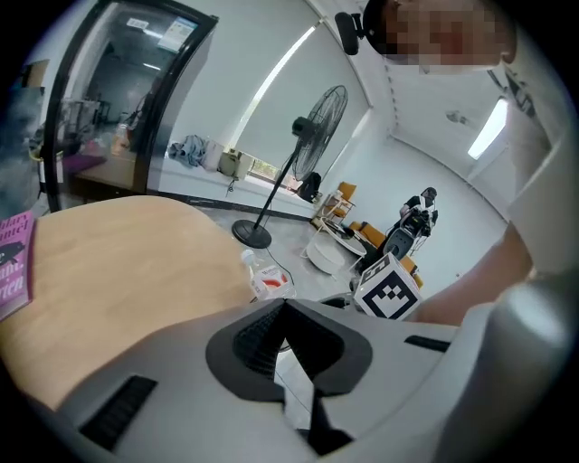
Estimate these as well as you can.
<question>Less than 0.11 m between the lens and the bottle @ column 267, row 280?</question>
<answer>no</answer>
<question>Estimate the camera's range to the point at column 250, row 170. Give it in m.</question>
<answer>1.57 m</answer>
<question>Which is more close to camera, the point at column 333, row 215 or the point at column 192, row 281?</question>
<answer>the point at column 192, row 281</answer>
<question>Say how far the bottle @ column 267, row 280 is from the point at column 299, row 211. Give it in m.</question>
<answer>2.11 m</answer>
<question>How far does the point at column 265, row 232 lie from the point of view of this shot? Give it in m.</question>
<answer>1.41 m</answer>
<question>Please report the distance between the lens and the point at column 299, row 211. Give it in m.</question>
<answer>2.29 m</answer>
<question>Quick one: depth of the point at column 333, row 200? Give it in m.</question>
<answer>2.49 m</answer>
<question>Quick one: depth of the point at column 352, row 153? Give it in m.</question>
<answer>2.07 m</answer>
